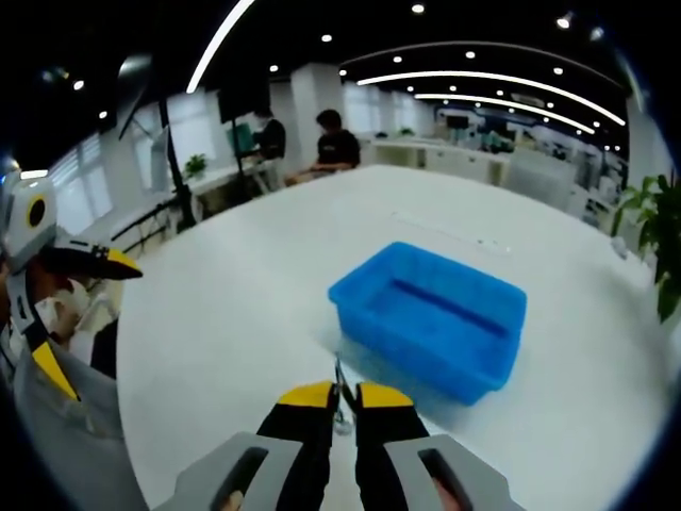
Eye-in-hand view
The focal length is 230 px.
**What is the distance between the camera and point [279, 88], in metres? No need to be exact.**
roughly 3.29 m

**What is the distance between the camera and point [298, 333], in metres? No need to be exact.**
roughly 0.24 m

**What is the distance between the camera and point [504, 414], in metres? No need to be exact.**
roughly 0.13 m

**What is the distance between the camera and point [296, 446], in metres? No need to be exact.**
roughly 0.05 m

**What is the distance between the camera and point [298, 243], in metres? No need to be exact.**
roughly 0.41 m

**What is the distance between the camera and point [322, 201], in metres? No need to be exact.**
roughly 0.60 m

